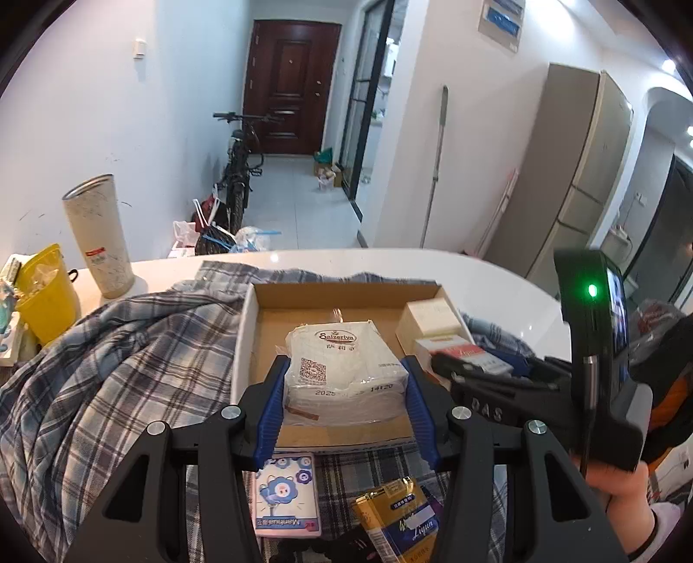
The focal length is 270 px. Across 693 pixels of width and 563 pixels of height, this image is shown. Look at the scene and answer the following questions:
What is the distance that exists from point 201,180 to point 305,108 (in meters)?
2.24

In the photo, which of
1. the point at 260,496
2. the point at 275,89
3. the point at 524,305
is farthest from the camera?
the point at 275,89

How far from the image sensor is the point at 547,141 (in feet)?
3.65

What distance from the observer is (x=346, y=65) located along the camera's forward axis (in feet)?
7.63

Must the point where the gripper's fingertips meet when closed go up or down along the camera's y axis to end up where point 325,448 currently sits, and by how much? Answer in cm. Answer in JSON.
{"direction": "down", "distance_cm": 8.4}

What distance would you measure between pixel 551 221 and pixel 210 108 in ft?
8.73

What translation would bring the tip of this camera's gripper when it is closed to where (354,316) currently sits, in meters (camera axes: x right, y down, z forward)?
(0.010, -0.005, 0.192)

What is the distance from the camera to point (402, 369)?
0.366ft

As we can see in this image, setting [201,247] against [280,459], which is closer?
[280,459]

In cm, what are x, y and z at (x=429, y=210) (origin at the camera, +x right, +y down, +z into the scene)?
(50.0, -49.2, 149.8)

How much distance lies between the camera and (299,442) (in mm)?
205

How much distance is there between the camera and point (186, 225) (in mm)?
1331

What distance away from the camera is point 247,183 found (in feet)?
5.44

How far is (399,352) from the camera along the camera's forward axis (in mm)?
290

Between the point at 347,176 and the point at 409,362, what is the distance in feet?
8.98

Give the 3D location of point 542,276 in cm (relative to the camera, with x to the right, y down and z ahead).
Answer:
(133.5, -11.0, 144.3)

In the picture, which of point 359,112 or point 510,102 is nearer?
point 510,102

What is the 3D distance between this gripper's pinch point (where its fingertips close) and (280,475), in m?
0.12

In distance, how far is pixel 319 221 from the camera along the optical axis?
6.908 ft

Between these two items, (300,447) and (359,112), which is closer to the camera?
(300,447)

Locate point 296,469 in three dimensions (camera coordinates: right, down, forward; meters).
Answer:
(-0.037, 0.133, 0.165)

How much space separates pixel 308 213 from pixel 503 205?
1549 millimetres

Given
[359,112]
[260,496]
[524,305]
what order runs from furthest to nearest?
[359,112]
[524,305]
[260,496]

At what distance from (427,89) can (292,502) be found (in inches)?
61.07

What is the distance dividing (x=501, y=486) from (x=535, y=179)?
5.935 ft

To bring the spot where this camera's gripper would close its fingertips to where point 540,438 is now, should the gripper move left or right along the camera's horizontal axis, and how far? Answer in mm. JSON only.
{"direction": "right", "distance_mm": 58}

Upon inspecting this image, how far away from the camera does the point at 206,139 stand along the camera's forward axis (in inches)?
67.43
